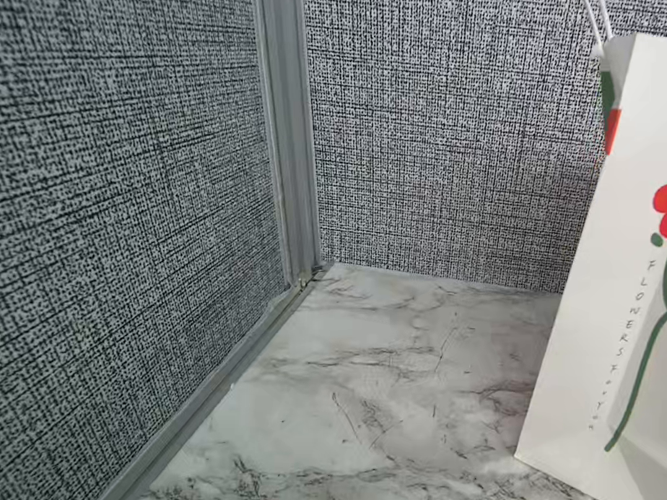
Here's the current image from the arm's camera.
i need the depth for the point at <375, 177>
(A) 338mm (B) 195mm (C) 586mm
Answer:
(C)
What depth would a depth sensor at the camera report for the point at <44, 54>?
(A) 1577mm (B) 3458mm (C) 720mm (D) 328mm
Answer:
(D)
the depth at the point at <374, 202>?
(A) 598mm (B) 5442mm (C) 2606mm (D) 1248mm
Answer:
(A)
